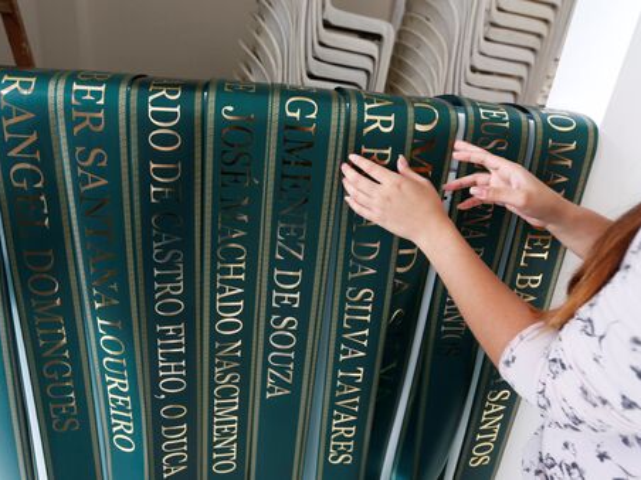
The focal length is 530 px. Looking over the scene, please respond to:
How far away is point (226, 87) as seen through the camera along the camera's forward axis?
0.70 metres

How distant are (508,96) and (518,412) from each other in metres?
0.99

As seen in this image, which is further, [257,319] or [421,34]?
[421,34]

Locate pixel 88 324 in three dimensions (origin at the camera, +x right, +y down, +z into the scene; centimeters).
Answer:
(-36, 13, 80)

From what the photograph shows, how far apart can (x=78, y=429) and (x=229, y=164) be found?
1.80 ft

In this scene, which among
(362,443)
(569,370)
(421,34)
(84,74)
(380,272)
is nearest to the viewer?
(569,370)

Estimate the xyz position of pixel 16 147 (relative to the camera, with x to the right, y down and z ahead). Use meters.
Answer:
(-0.40, -0.12, 0.66)

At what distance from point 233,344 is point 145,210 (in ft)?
0.87

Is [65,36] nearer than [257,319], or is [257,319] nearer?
[257,319]

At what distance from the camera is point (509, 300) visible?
0.68m

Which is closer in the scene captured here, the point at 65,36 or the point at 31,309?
the point at 31,309

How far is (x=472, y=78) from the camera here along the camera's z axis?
153cm

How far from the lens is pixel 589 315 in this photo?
1.82 ft

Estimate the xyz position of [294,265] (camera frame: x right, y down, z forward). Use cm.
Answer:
(-4, 4, 80)

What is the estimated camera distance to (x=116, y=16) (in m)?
1.76

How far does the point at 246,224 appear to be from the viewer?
0.76m

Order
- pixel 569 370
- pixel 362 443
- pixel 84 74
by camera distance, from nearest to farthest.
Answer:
1. pixel 569 370
2. pixel 84 74
3. pixel 362 443

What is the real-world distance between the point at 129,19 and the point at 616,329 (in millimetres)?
1778

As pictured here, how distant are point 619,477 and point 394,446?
0.45 m

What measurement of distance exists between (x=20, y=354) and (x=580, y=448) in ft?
2.68

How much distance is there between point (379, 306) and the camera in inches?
33.4

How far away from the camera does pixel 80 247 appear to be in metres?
0.74

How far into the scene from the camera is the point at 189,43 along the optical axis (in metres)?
1.88
